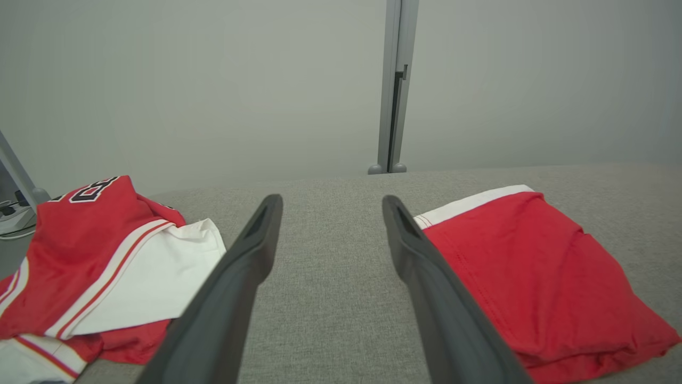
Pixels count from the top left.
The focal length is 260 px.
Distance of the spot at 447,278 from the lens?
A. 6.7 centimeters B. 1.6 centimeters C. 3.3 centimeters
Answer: A
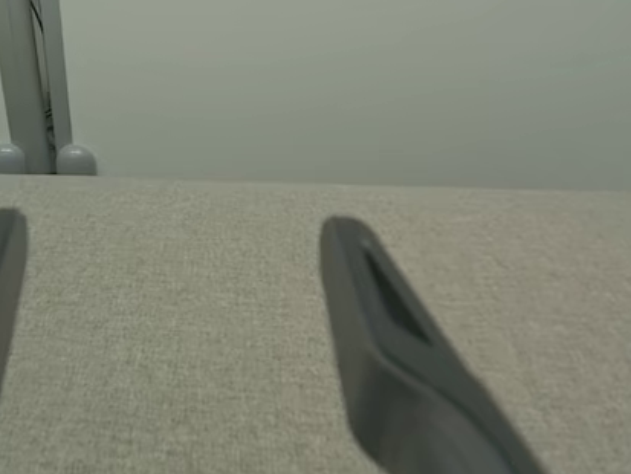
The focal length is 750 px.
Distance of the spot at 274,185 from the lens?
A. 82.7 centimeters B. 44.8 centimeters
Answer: B
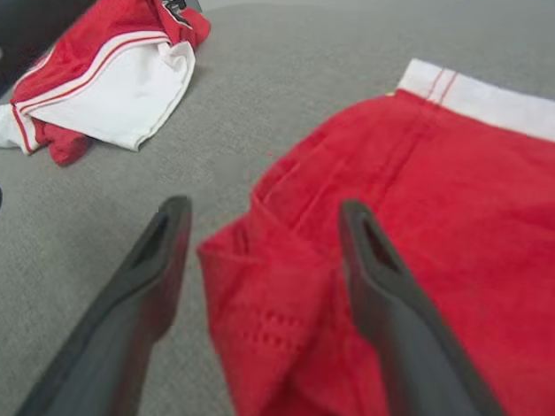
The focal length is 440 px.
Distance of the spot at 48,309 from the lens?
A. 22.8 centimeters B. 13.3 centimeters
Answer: A
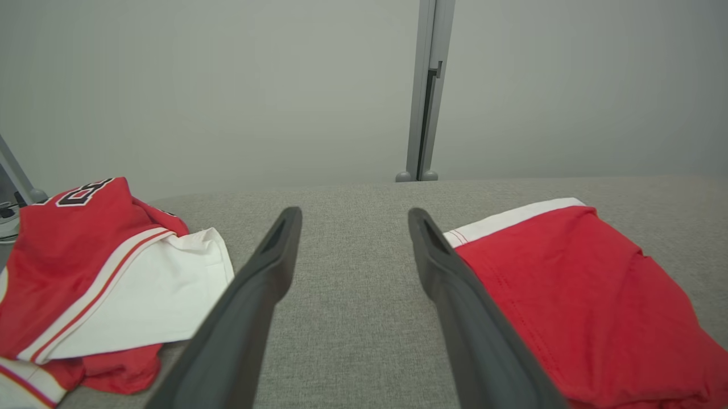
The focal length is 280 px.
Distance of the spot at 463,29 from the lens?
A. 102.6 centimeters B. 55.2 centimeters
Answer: B
